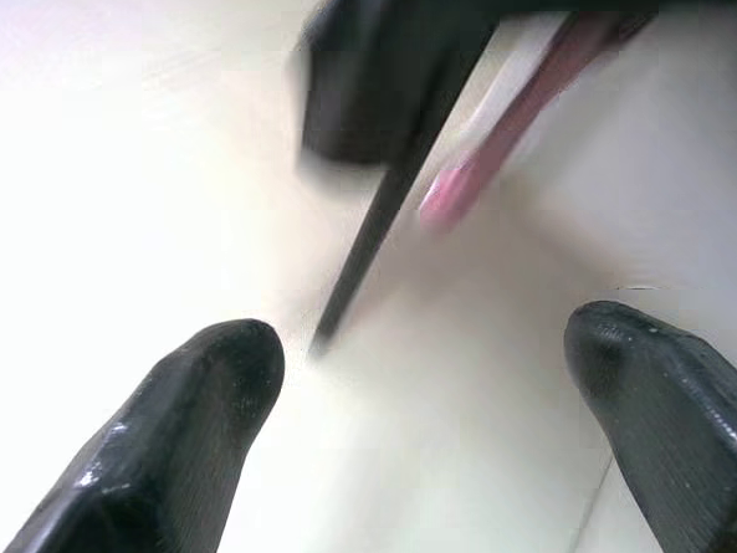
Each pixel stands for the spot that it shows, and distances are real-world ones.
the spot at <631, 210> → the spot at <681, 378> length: 94 centimeters
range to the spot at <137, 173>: 88 centimeters
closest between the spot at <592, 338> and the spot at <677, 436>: the spot at <677, 436>
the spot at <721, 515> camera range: 6 centimeters
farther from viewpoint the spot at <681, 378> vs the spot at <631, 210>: the spot at <631, 210>
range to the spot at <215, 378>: 8 centimeters
